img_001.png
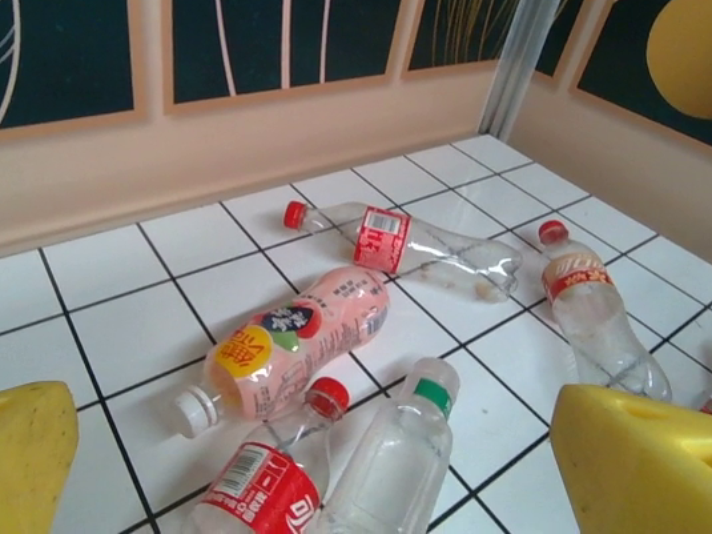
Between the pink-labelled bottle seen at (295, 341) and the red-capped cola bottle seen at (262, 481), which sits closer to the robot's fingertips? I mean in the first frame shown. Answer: the red-capped cola bottle
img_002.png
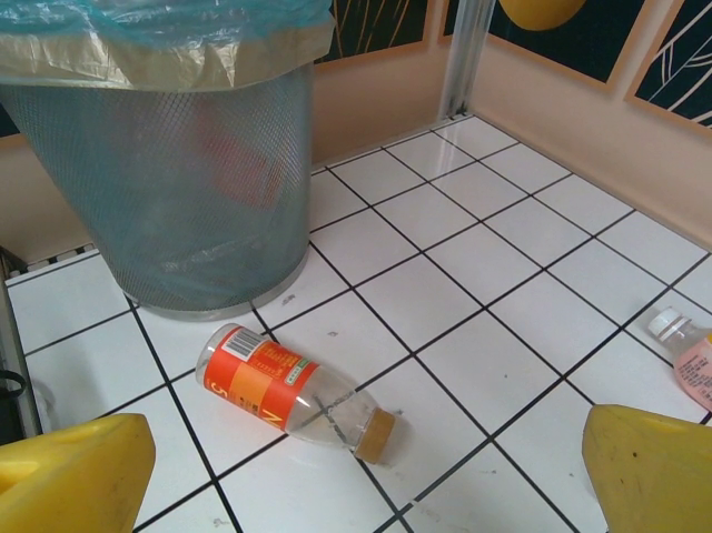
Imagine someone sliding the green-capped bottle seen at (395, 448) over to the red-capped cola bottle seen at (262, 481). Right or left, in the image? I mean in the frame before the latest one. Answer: left
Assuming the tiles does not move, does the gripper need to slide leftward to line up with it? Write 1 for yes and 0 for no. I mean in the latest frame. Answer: 0
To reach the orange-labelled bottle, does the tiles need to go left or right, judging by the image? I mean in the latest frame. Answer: left
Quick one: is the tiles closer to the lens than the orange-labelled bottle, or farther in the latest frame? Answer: farther
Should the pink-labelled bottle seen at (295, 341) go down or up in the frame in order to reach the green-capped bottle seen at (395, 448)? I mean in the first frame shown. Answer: down
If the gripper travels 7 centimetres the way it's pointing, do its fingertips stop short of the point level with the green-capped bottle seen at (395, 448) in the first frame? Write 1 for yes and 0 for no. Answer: 1
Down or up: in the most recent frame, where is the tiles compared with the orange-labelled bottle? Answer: up
